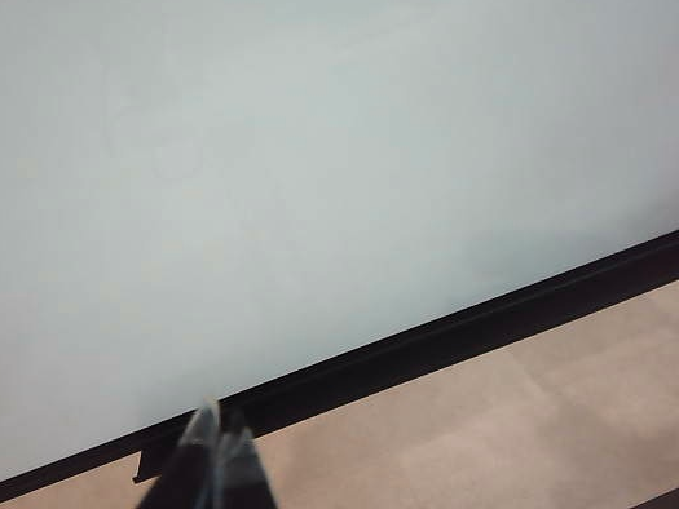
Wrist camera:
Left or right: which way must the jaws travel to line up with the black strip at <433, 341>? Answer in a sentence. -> The black strip at <433, 341> is positioned to the gripper's right.
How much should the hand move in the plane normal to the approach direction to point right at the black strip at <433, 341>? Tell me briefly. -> Go 116 mm to the right and 203 mm down.
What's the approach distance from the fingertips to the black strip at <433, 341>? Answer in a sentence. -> The remaining forward travel before the fingers are even with the black strip at <433, 341> is 244 mm.
